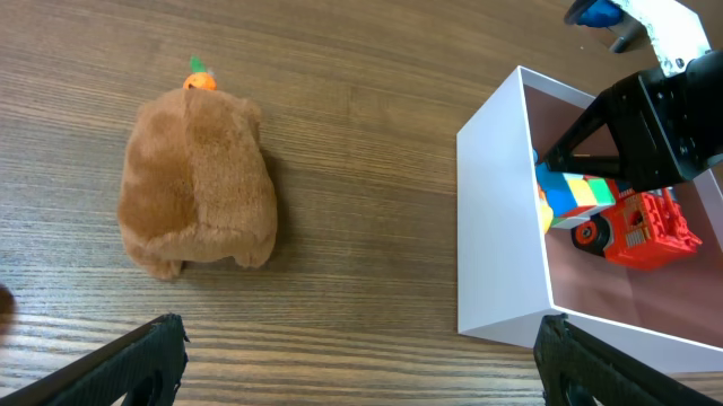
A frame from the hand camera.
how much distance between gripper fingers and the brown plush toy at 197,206 11.2 cm
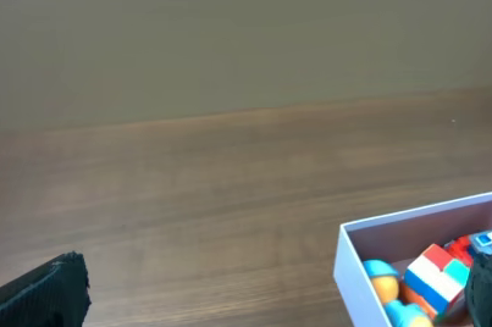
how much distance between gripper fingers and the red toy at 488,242 38.0 cm
